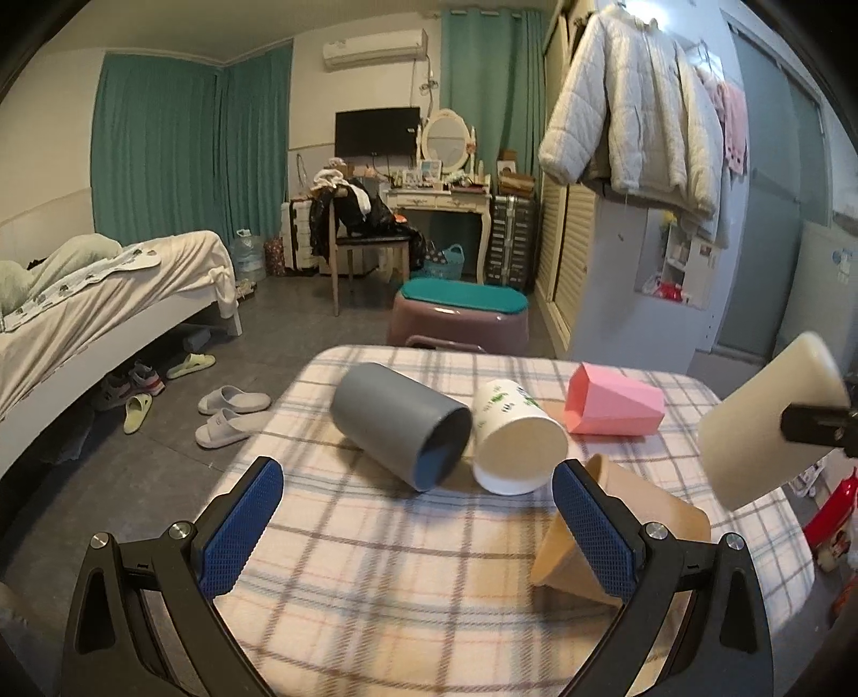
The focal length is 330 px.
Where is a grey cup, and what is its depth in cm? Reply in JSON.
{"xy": [400, 424], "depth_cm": 22.0}
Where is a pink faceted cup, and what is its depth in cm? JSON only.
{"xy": [612, 402], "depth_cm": 26.4}
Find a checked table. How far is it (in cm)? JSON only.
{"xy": [376, 590], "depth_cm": 16.8}
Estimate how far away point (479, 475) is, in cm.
22.8
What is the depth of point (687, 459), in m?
0.248
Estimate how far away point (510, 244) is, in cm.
208.0
